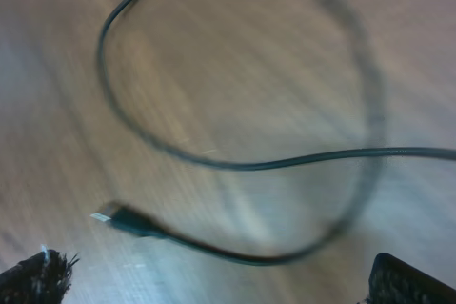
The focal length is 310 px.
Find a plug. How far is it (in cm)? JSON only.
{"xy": [122, 216], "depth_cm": 21.3}
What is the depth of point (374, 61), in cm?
18.6
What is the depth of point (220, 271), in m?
0.192
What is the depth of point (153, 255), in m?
0.205
